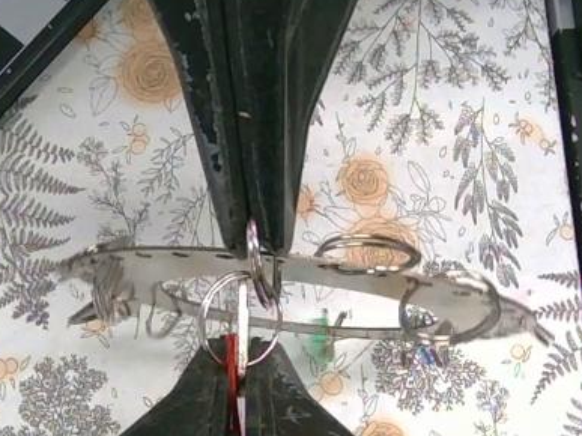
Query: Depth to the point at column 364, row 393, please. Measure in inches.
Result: 13.6
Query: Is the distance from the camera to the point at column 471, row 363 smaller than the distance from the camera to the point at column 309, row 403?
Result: no
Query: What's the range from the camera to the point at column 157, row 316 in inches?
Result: 14.0
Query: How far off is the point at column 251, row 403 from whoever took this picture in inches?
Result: 4.0
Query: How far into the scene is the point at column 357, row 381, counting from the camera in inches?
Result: 13.6
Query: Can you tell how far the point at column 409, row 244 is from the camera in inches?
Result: 14.4
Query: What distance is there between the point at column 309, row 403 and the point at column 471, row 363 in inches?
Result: 10.6
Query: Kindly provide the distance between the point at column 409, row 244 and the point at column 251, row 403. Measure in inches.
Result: 10.8
